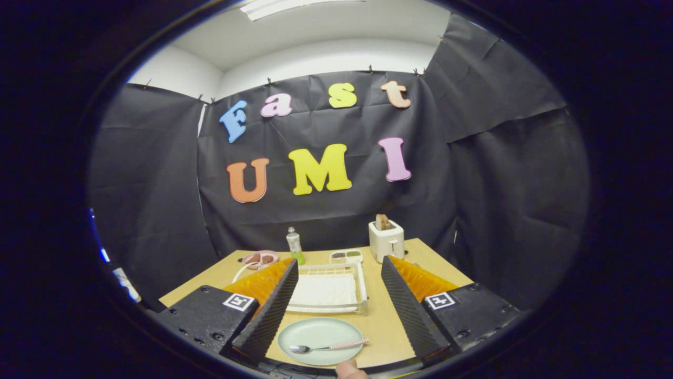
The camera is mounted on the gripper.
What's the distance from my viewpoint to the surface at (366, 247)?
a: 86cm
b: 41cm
a

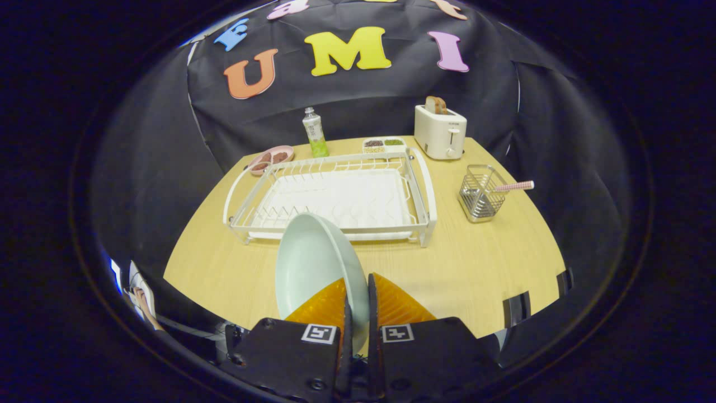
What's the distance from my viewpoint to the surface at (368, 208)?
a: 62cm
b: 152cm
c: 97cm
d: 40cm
d

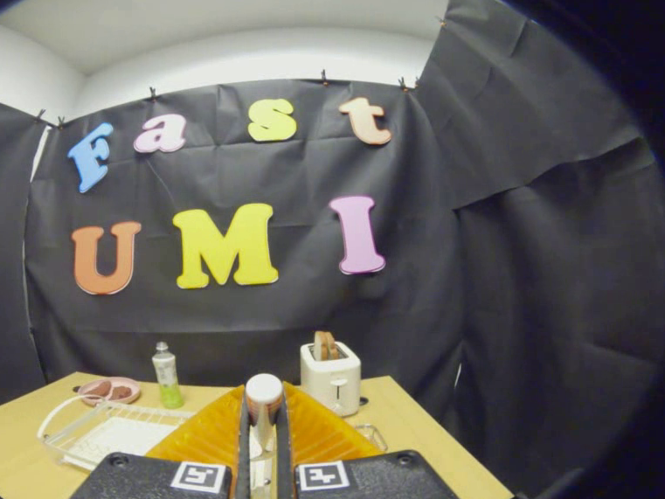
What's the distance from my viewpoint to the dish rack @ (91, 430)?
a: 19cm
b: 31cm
b

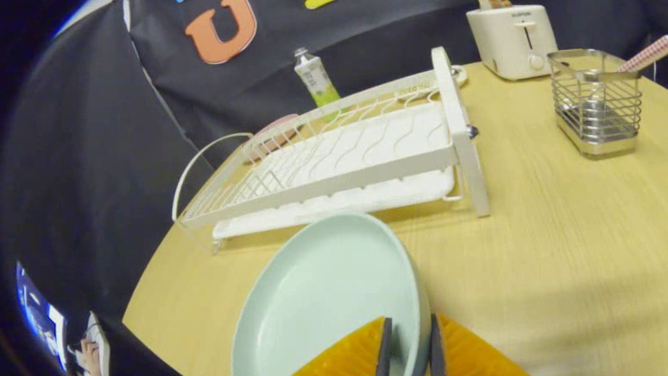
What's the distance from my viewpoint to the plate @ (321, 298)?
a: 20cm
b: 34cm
a

